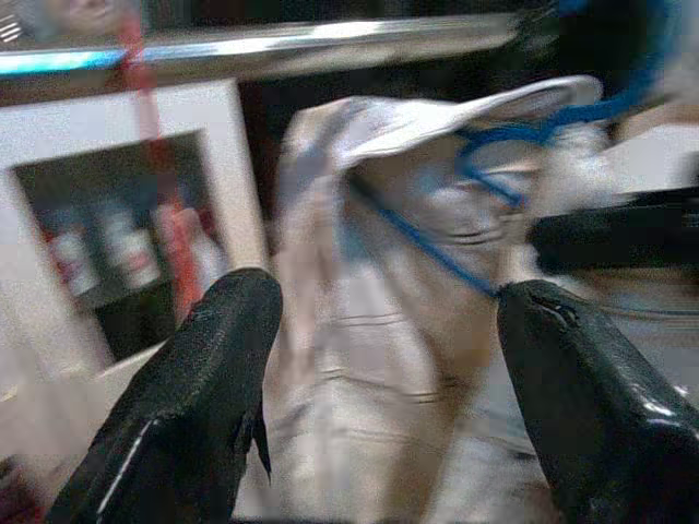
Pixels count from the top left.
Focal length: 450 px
Seen from the camera, the surface at (536, 419) lies at a depth of 0.08 meters.
Seen from the camera, the surface at (608, 388) lies at a depth of 0.06 meters.
Seen from the camera, the surface at (147, 390) lies at a depth of 0.06 meters.
Seen from the camera, the surface at (526, 328) lies at a depth of 0.09 meters.
Seen from the camera, the surface at (616, 400) lies at a depth of 0.06 meters.
